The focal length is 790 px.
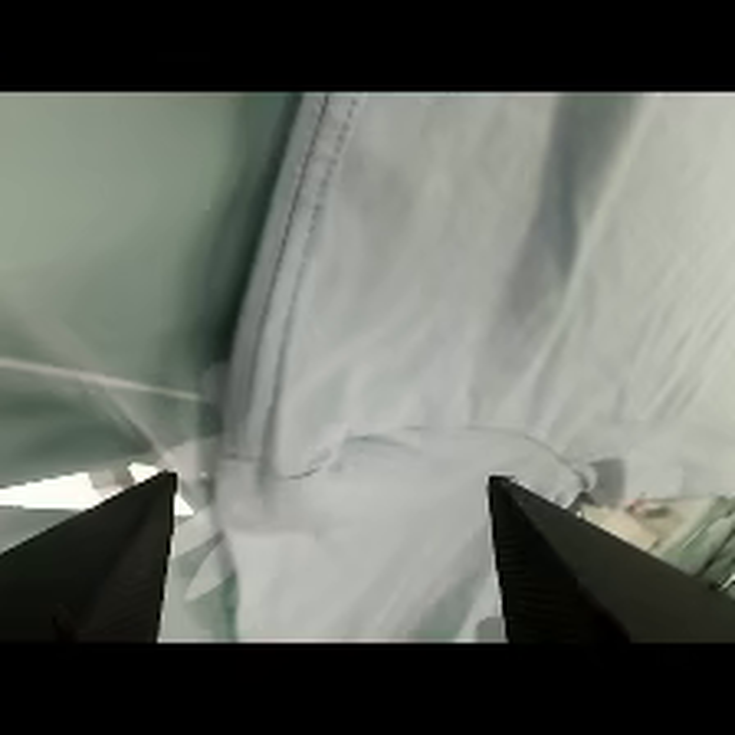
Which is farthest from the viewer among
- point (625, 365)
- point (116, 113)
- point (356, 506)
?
point (625, 365)

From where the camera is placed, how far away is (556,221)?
24.2 centimetres

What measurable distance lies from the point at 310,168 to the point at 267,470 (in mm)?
83

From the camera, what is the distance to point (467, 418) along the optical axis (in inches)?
10.70

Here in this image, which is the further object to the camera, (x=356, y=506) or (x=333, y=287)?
(x=356, y=506)

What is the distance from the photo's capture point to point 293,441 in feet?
0.69

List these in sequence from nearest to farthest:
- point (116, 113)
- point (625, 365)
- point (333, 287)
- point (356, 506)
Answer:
point (116, 113) < point (333, 287) < point (356, 506) < point (625, 365)

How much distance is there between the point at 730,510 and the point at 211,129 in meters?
0.67

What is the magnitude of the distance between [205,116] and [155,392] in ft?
0.20

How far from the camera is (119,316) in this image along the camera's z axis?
6.10 inches

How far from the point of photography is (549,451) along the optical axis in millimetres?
334

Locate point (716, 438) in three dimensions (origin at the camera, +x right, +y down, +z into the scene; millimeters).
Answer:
(245, 38, 516)

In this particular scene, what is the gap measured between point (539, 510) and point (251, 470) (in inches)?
4.63

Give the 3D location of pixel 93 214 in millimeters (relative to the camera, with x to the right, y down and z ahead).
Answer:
(-44, -29, 140)

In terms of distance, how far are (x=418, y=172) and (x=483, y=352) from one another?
0.08 m

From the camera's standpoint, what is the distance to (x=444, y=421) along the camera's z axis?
263 mm

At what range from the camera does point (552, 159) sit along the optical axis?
0.22m

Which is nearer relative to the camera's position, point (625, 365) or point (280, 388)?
point (280, 388)

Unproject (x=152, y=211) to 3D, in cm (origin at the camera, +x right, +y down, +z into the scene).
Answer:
(-3.5, -3.2, 14.7)

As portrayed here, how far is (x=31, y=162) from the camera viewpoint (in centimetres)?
12.8

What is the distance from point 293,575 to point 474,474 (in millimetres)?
85

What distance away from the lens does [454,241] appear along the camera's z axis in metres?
0.21

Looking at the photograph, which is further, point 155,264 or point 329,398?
point 329,398
